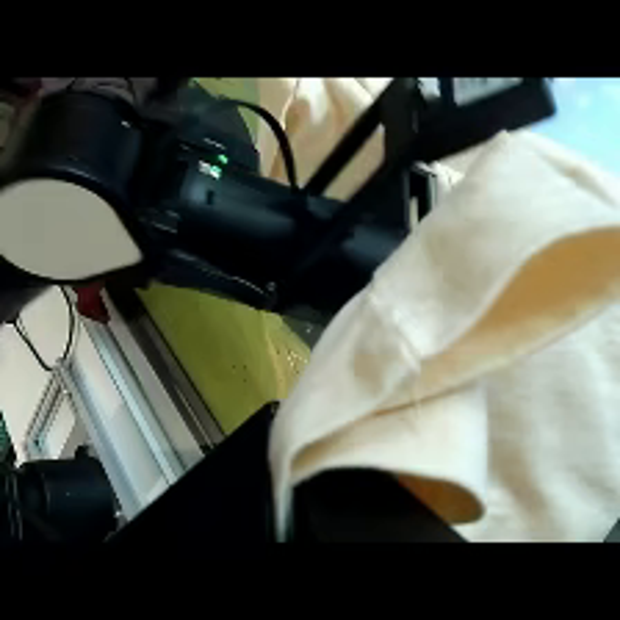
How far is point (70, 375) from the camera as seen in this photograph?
2.709 feet

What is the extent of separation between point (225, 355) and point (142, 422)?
152 mm

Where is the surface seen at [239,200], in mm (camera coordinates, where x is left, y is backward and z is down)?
(15, -304, -69)

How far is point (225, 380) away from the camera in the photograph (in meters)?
0.60

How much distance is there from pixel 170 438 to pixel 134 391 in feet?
0.27

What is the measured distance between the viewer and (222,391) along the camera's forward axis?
1.980ft

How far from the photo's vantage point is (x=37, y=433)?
90.9 cm

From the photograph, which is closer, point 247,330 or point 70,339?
point 247,330

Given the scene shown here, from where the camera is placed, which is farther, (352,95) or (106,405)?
(106,405)

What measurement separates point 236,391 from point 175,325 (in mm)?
122

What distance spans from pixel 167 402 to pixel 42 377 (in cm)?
31.4

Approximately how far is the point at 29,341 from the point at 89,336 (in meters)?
0.20

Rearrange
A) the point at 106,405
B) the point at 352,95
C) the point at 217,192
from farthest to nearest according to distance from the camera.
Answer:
1. the point at 106,405
2. the point at 352,95
3. the point at 217,192

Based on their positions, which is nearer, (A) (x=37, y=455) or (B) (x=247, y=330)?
(B) (x=247, y=330)

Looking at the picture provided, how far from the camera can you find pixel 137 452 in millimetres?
699

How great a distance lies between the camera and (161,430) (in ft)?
2.20

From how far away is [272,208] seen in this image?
0.30 meters

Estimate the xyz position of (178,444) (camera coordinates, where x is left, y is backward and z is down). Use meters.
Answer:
(0.093, -0.650, 0.103)

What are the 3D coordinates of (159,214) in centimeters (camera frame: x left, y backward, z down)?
(5.2, -29.8, -6.1)

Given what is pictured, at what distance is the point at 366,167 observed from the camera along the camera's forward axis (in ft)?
1.59

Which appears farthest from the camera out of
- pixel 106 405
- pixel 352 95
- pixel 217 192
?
pixel 106 405

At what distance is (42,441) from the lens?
895mm

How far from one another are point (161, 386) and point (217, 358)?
0.316 feet
